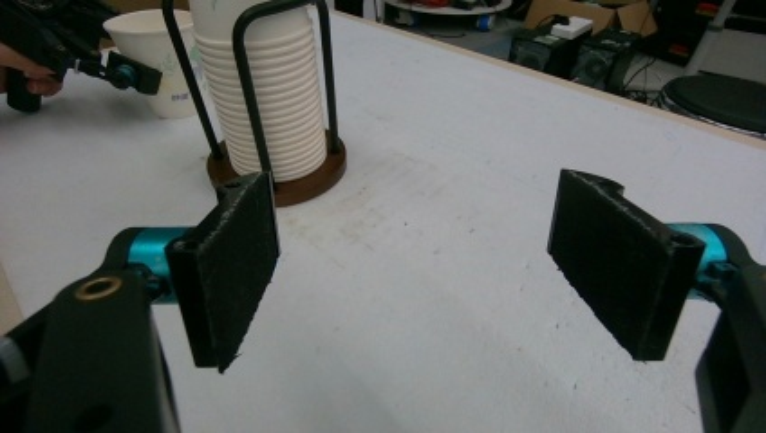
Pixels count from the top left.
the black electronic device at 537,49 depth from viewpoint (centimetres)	150
